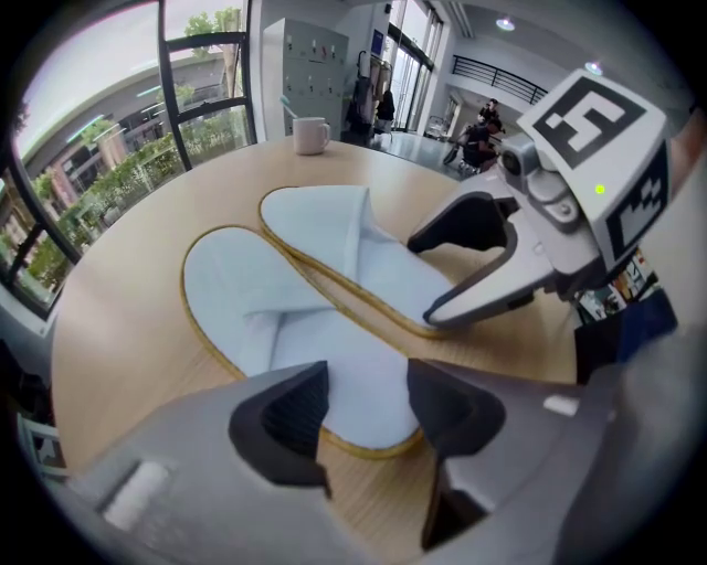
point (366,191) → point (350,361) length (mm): 163
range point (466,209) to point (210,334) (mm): 238
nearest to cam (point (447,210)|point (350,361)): point (350,361)
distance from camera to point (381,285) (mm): 145
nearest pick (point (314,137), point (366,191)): point (366,191)
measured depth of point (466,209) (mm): 125
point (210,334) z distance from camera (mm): 102
